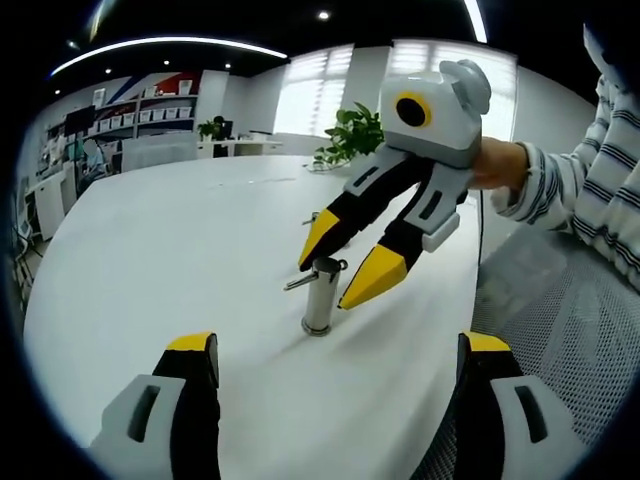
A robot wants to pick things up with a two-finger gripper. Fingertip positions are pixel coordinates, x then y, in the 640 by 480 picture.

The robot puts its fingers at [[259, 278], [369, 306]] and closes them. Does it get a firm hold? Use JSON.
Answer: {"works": true}

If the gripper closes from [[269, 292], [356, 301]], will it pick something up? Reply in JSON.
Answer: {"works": true}

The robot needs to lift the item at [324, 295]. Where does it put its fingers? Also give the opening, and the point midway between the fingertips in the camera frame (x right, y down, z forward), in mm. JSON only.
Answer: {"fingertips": [[252, 295], [370, 297]], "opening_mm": 90, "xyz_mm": [-14, 39, 151]}

